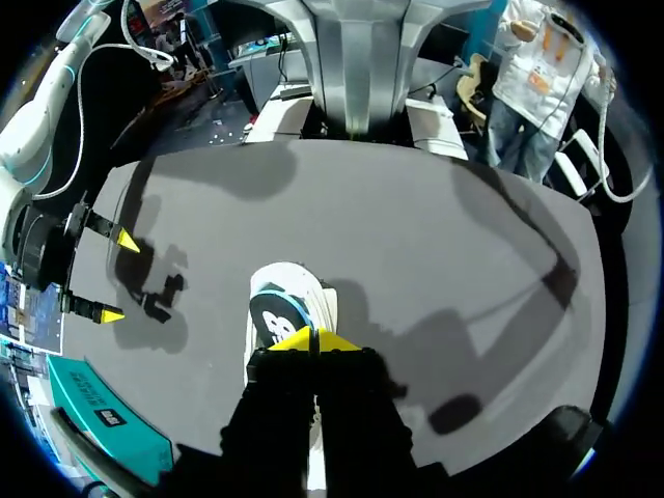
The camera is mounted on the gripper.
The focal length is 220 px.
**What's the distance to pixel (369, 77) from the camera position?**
roughly 46.7 cm

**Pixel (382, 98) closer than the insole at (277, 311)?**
nope

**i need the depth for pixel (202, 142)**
roughly 153.7 cm

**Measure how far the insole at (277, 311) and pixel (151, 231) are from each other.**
roughly 37.4 cm

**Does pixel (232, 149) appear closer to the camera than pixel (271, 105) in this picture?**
yep

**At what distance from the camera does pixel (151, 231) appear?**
roughly 35.6 cm

